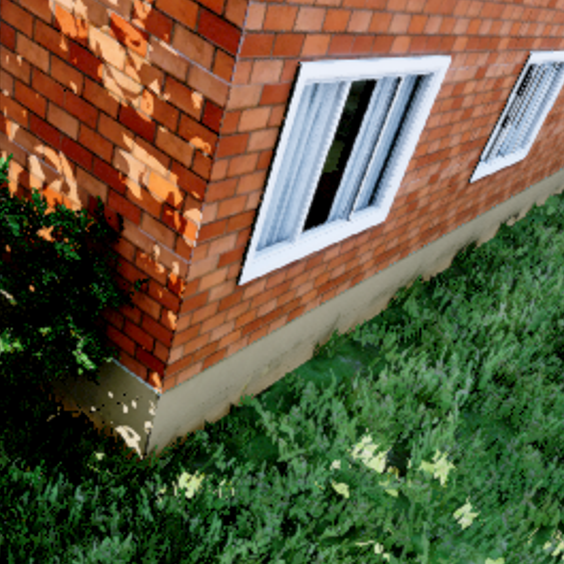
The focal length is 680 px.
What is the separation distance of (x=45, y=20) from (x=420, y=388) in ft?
12.8

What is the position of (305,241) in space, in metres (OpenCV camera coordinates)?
(0.20, -0.26, 5.09)

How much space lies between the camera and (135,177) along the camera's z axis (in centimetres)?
408

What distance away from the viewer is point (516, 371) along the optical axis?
707cm

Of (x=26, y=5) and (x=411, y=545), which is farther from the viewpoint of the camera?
(x=411, y=545)

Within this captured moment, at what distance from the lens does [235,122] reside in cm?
369

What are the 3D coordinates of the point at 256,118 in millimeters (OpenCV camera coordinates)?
(-96, -805, 3812)

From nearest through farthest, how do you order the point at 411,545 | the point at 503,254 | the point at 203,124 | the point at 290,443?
the point at 203,124 → the point at 411,545 → the point at 290,443 → the point at 503,254

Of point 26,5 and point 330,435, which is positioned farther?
point 330,435

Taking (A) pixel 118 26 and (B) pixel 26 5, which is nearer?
(A) pixel 118 26

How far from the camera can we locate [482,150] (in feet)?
24.3

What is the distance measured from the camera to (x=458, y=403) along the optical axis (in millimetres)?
6668

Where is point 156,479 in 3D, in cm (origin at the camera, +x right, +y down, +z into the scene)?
(-84, 138, 472)

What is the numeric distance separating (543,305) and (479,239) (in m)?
1.53

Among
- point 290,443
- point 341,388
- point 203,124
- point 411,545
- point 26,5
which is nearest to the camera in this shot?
point 203,124

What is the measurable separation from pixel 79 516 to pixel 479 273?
6031mm

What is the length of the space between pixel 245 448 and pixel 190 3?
10.0 ft

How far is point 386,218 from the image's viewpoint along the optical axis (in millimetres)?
6161

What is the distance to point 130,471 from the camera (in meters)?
4.87

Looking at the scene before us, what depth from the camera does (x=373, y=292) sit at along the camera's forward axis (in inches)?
278

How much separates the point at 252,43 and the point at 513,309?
5554 millimetres

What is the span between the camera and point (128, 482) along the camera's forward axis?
4.81 m

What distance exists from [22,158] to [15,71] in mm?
483
